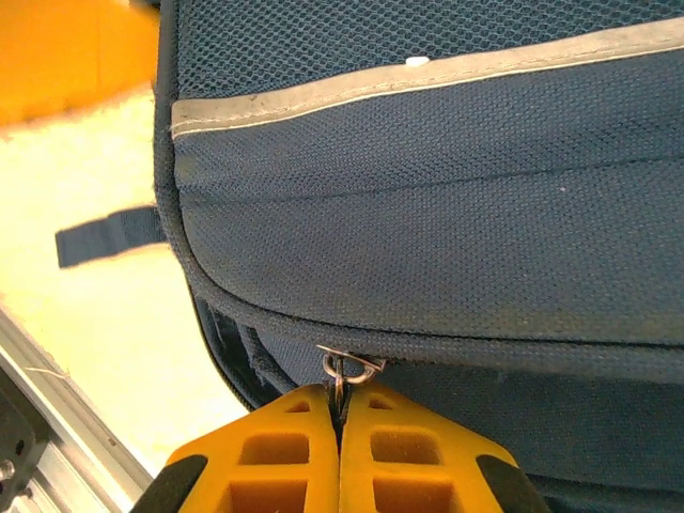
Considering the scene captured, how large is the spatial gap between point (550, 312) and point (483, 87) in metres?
0.048

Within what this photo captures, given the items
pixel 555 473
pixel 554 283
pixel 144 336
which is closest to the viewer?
pixel 554 283

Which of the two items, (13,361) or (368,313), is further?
(13,361)

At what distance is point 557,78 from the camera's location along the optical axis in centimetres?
8.5

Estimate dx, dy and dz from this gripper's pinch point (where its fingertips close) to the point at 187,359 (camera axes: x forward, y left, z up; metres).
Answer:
(0.136, 0.087, -0.022)

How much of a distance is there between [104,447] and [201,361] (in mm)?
96

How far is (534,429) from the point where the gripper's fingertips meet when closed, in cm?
6.1

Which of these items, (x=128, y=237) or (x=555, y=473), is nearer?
(x=555, y=473)

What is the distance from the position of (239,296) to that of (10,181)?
0.997 ft

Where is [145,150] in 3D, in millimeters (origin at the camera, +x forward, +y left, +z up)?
(246, 118, 62)

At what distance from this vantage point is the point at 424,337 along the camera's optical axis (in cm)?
7.9

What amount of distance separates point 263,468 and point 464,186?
0.218 ft

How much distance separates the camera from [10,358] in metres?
0.285

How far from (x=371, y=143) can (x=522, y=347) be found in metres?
0.051

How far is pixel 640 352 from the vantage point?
0.223 ft

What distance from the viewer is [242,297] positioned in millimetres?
91

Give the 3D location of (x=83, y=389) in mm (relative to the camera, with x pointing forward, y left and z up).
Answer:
(260, 164, -85)

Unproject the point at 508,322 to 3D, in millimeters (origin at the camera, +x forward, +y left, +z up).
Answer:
(76, -30, -12)

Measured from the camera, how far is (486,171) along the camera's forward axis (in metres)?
0.089

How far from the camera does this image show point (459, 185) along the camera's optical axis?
9.1cm

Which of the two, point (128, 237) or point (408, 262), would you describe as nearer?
point (408, 262)

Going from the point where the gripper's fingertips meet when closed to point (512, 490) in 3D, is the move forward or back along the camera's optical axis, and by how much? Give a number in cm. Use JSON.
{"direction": "back", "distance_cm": 3.9}

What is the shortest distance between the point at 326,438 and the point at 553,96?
7.9cm

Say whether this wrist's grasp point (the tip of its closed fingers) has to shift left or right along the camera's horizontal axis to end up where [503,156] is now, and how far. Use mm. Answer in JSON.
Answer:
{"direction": "right", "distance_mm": 33}

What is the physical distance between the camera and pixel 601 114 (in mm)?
83

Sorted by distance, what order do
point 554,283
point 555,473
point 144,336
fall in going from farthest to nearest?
point 144,336 → point 555,473 → point 554,283

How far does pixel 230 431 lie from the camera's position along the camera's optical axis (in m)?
0.070
